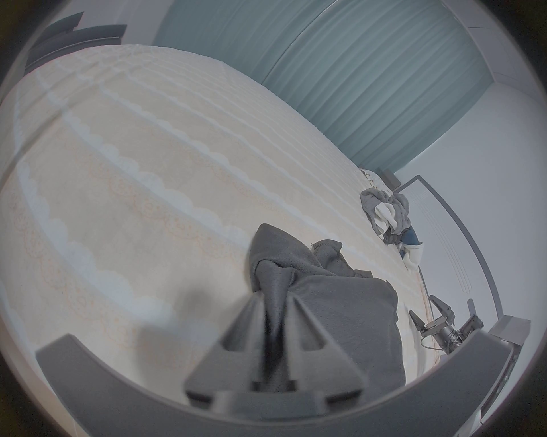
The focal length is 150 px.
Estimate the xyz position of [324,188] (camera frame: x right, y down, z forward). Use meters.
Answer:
(0.113, -0.066, 0.311)

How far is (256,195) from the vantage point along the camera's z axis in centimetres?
16.6

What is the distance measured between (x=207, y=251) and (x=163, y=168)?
87 millimetres

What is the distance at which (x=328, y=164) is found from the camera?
1.546 feet

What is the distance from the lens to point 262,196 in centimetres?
17.1

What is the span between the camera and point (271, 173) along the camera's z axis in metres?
0.210

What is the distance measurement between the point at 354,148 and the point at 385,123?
42.5cm

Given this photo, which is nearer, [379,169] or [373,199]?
[373,199]

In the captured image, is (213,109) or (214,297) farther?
(213,109)

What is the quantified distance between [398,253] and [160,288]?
78.7 cm

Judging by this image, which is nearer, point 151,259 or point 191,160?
point 151,259

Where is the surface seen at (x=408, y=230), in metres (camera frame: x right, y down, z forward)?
(0.609, 0.053, 0.516)

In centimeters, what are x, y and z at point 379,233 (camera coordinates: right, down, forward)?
(34.1, 4.7, 41.1)

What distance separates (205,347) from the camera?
0.215 feet

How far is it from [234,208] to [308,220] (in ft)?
0.358

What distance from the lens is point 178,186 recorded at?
112mm

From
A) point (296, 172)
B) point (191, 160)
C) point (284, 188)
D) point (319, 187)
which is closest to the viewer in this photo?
point (191, 160)

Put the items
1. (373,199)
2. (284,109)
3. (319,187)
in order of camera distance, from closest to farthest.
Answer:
(319,187) < (373,199) < (284,109)

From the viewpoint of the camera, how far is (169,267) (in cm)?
7.9

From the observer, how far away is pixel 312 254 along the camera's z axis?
0.135 m

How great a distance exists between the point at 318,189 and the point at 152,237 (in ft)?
0.900

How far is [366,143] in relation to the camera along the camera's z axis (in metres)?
1.281

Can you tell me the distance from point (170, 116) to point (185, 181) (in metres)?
0.120
